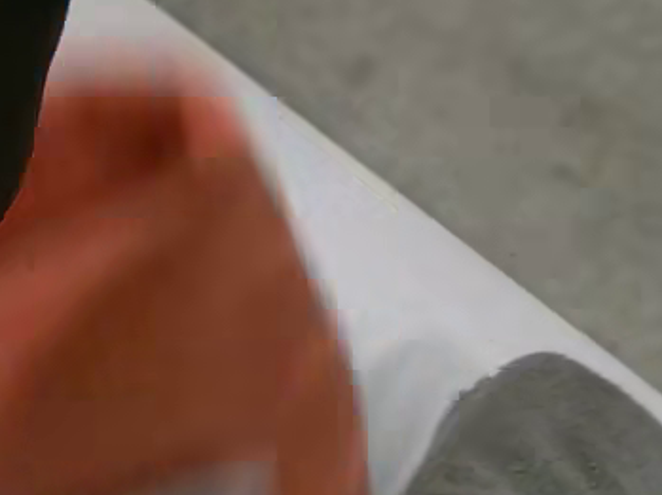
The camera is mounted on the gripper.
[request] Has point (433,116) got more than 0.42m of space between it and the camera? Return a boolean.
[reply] true
